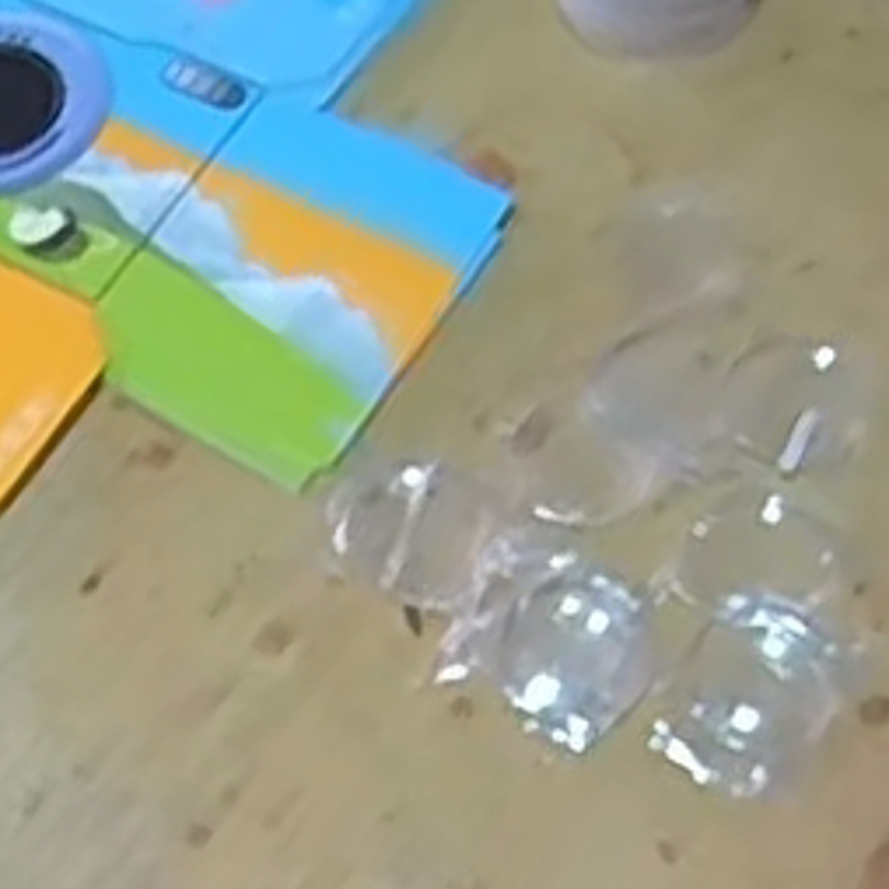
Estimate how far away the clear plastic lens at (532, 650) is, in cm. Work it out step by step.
Endpoints: (472, 596), (645, 691)
True size ≈ 3.8 cm
Size in the image = √((645 - 472)² + (691 - 596)²) = 197 px
Focal length ≈ 2010 px
Depth = focal length × true size / size in the image = 2010 × 3.8 / 197 = 38.8 cm
